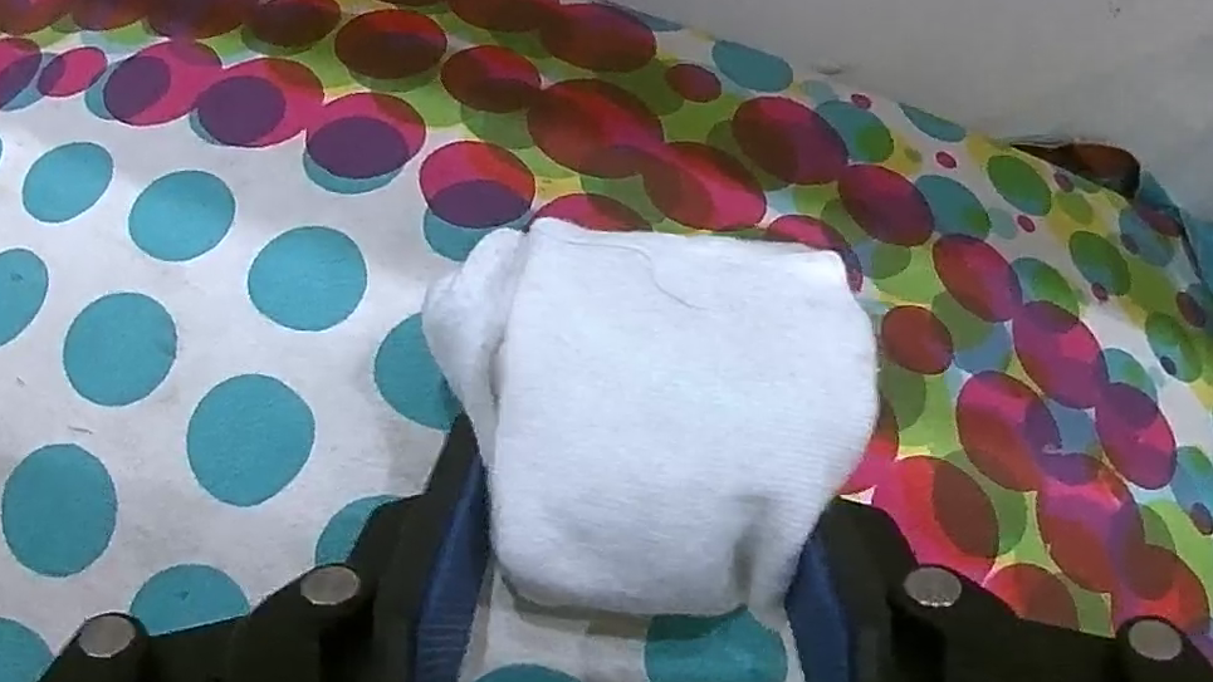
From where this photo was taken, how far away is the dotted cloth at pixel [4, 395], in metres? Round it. ~0.11 metres
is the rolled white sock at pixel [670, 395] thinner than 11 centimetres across yes
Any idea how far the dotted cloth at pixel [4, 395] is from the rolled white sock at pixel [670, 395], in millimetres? ~125 millimetres
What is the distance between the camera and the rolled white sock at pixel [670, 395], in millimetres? ~94 millimetres
